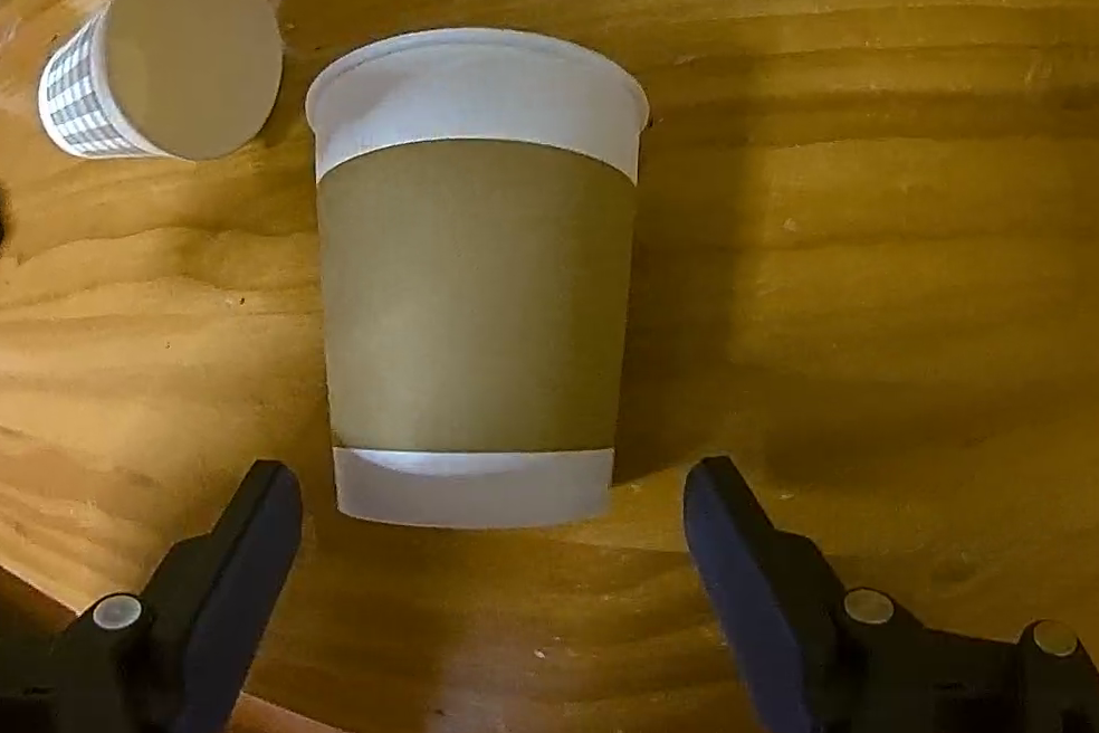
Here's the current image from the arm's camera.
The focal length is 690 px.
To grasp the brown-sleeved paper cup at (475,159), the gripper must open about 0.06 m.
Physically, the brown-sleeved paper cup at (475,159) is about 0.08 m in length.
